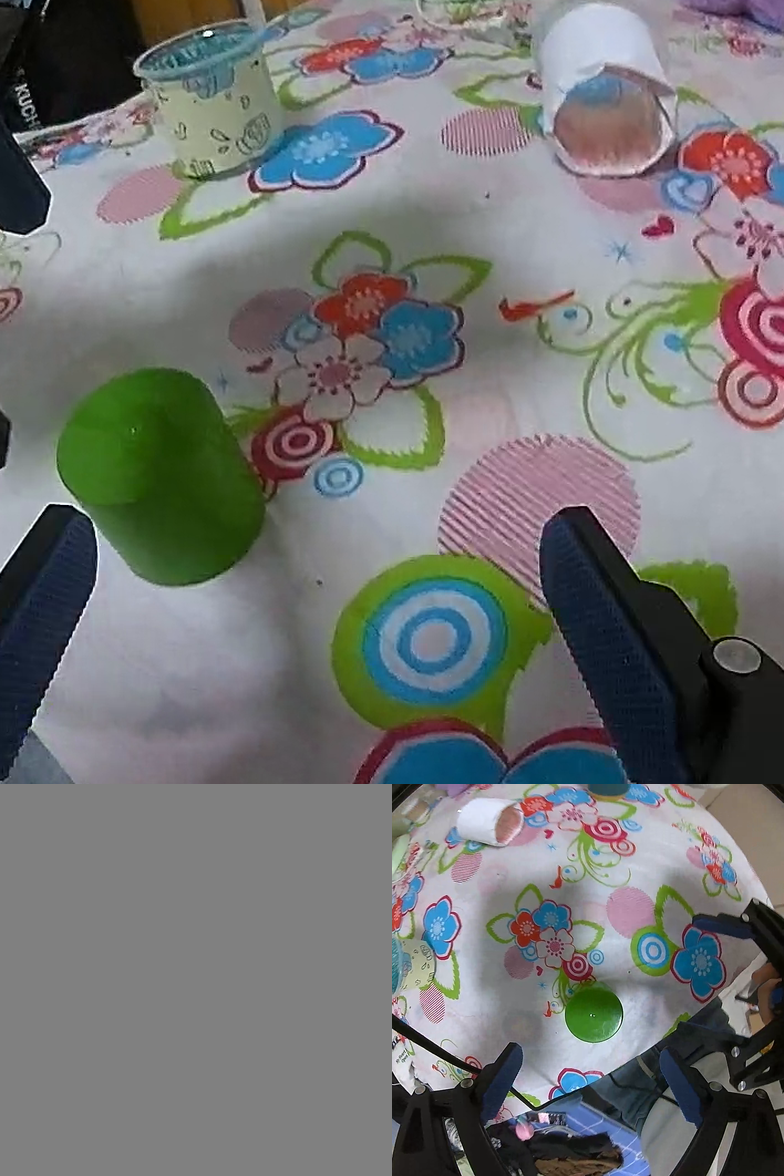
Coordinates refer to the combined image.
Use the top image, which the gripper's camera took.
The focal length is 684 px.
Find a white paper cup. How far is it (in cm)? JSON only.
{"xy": [610, 97], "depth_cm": 27.7}
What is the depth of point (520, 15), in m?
0.48
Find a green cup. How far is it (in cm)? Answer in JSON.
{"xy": [162, 489], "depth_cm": 16.8}
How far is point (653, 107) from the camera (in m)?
0.28
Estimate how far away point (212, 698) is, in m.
0.17
